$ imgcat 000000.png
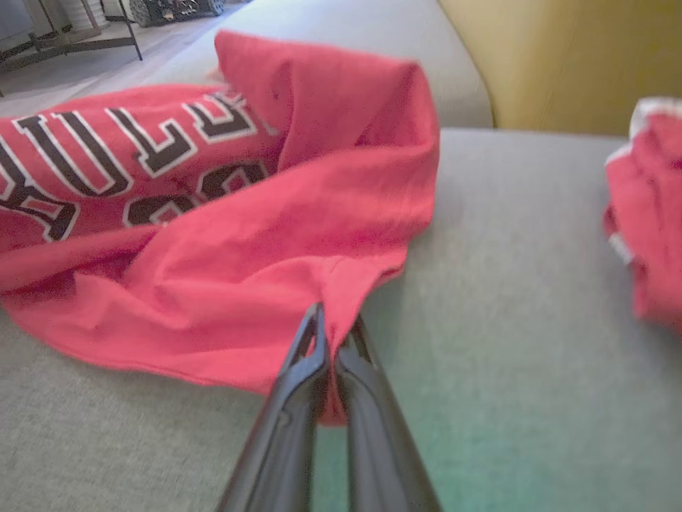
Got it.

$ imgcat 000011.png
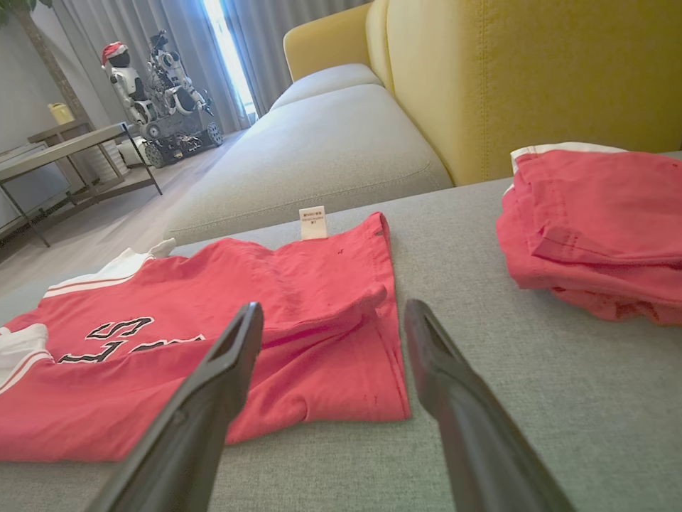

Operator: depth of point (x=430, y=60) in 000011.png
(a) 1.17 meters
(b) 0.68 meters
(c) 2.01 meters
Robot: b
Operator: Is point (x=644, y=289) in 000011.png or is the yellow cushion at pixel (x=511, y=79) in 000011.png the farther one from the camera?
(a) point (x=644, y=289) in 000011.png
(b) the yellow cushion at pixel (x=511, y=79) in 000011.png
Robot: b
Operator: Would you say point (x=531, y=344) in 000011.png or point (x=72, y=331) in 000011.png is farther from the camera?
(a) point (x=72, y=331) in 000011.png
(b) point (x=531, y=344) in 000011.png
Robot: a
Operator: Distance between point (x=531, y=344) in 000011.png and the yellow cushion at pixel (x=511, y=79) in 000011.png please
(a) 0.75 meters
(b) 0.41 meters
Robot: b
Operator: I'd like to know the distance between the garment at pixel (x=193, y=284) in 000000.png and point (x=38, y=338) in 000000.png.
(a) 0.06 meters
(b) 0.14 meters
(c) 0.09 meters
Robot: c
